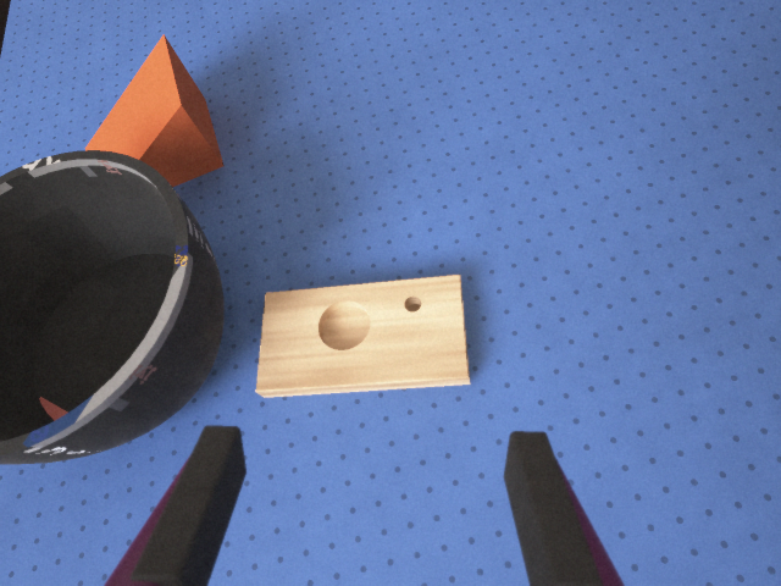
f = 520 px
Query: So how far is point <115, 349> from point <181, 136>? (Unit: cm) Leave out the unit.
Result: 10
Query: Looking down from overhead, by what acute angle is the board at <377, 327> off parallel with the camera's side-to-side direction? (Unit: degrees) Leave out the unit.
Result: 1
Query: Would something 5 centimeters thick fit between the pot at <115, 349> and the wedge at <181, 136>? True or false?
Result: False
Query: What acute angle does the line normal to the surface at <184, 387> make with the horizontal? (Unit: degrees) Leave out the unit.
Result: 18
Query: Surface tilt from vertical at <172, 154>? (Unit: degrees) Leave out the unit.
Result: 0
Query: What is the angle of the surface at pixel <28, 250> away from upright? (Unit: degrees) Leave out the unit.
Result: 14
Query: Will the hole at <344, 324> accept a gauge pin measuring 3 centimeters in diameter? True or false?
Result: False
